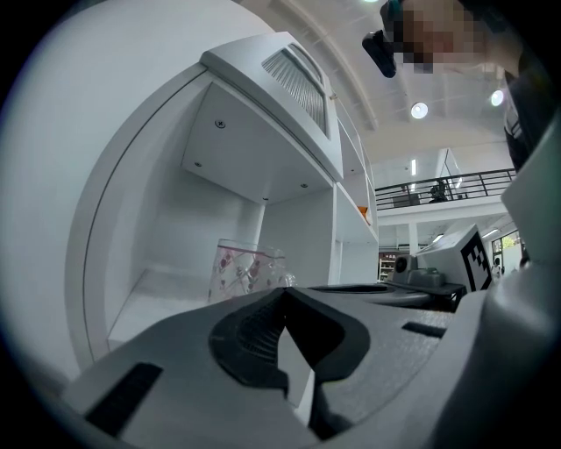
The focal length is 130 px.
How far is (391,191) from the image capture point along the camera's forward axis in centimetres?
351.6

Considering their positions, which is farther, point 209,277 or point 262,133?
point 209,277

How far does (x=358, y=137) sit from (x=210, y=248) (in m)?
0.984

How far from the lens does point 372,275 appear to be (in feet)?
2.297

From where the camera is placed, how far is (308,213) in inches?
11.18

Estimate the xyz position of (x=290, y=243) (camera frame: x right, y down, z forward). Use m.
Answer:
(0.019, 0.044, 0.295)

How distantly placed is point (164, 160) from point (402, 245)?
700.0cm

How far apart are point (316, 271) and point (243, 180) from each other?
24.5 cm

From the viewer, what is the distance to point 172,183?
0.241 meters

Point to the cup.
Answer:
[249,269]

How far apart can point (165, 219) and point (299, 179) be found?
298 mm

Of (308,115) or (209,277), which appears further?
(209,277)

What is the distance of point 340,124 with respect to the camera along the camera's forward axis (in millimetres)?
403

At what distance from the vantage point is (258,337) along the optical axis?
6.7 cm

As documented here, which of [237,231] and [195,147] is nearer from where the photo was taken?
[195,147]

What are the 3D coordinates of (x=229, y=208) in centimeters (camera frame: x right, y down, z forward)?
(-14.5, -4.3, 34.9)

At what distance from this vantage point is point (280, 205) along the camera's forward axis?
35.6cm

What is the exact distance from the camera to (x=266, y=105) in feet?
0.434
